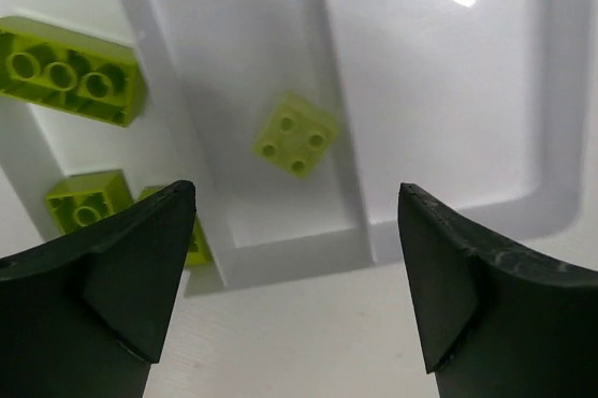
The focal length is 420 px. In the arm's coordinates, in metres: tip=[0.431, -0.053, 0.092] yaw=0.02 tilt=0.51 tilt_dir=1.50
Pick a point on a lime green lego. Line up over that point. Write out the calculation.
Lime green lego: at (56, 68)
Where the gripper would land: (293, 137)
Gap right in the image ≈ -0.105 m
Gap up in the image ≈ 0.035 m
Image right, in the arm's axes = (cos(yaw), sin(yaw)) = (cos(0.02), sin(0.02)) = (1.000, 0.020)
Image up, in the arm's axes = (-sin(yaw), cos(yaw)) = (-0.020, 1.000)
Move = gap right × image right + gap up × image up = -0.105 × (1.000, 0.020) + 0.035 × (-0.020, 1.000) = (-0.106, 0.033) m
Target = tip + move = (0.431, -0.053) + (-0.106, 0.033) = (0.325, -0.020) m
Distance to move = √((-0.106)² + 0.033²) = 0.111 m
Lined up before moving (within 0.02 m)? 0.111 ≥ 0.02, so no
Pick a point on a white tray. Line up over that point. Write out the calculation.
White tray: at (247, 3)
Where the gripper would land: (293, 137)
Gap right in the image ≈ -0.020 m
Gap up in the image ≈ 0.060 m
Image right, in the arm's axes = (cos(yaw), sin(yaw)) = (cos(0.02), sin(0.02)) = (1.000, 0.020)
Image up, in the arm's axes = (-sin(yaw), cos(yaw)) = (-0.020, 1.000)
Move = gap right × image right + gap up × image up = -0.020 × (1.000, 0.020) + 0.060 × (-0.020, 1.000) = (-0.021, 0.060) m
Target = tip + move = (0.431, -0.053) + (-0.021, 0.060) = (0.410, 0.007) m
Distance to move = √((-0.021)² + 0.060²) = 0.064 m
Lined up before moving (within 0.02 m)? 0.064 ≥ 0.02, so no
